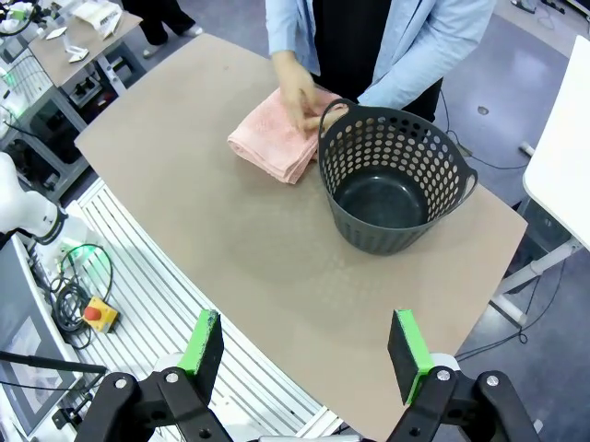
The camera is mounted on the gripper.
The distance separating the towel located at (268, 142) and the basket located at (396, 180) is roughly 299mm.
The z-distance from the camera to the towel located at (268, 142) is 732mm.
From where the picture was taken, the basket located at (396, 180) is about 717mm away.
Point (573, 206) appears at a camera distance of 673mm.
